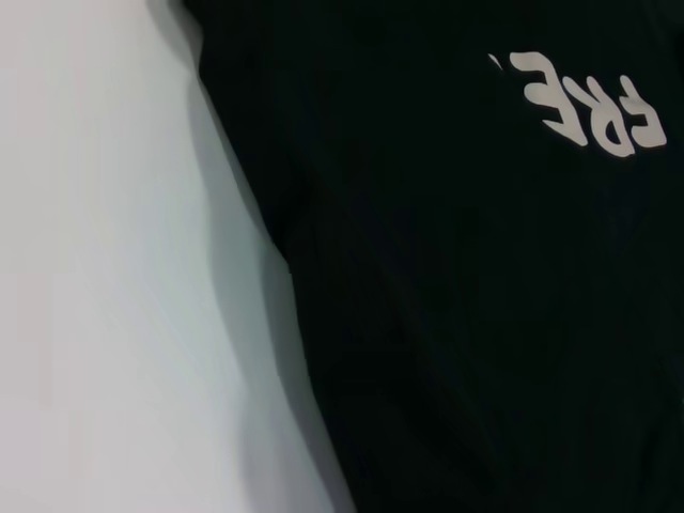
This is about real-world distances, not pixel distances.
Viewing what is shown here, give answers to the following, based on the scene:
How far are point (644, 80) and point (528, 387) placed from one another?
232mm

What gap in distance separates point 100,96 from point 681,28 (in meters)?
0.390

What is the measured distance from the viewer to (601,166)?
31.9cm

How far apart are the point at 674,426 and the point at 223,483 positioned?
0.206 m

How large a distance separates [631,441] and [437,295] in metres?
0.110

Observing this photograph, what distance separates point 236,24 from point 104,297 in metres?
0.103

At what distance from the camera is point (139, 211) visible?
0.632ft

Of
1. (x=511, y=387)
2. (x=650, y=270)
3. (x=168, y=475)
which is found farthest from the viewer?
(x=650, y=270)

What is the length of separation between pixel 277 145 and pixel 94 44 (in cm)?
6.4

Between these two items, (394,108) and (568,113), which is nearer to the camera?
(394,108)

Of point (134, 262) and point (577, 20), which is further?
point (577, 20)

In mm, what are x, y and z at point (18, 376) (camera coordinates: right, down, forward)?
(-77, 29, 162)

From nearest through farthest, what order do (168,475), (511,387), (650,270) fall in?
(168,475)
(511,387)
(650,270)

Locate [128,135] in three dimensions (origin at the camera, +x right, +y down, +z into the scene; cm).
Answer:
(-6.3, -3.8, 19.9)

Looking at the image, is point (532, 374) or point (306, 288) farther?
point (532, 374)

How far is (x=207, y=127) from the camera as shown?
0.215 meters

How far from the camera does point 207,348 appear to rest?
18.9 cm

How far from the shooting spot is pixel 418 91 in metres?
0.263

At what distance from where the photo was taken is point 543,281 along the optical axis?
0.859 ft

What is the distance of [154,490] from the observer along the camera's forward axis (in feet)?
0.552

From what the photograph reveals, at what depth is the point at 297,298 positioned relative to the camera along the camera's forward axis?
0.202 metres

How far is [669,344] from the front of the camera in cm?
30.1

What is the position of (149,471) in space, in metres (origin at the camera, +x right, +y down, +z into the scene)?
(-0.048, 0.055, 0.169)
